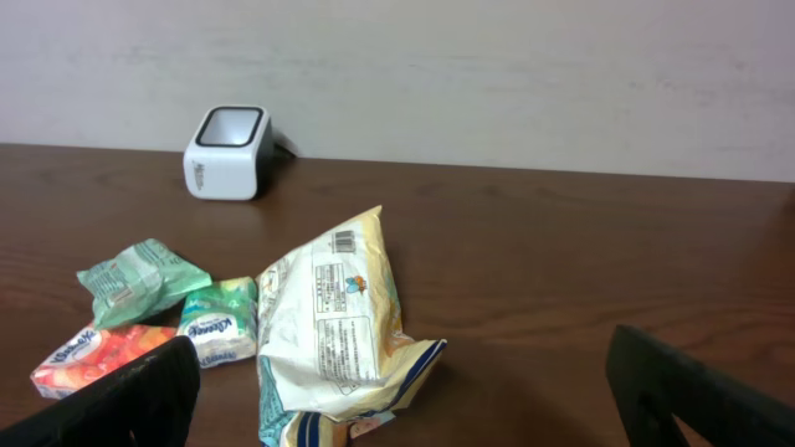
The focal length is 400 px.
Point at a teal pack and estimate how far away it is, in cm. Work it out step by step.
Location: (219, 312)
Opposite edges: (180, 322), (255, 322)
Apparent span = 255 - 180 = 75 px
Real span ≈ 5.0 cm
Distance from the camera = focal length · real span / apparent span = 400 · 5.0 / 75 = 26.7 cm
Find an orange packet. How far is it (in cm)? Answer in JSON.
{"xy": [101, 349], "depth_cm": 26.6}
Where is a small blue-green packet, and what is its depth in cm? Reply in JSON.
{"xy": [139, 283], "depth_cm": 30.1}
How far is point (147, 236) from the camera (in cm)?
43.0
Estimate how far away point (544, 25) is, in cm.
49.9
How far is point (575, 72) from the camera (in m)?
0.52
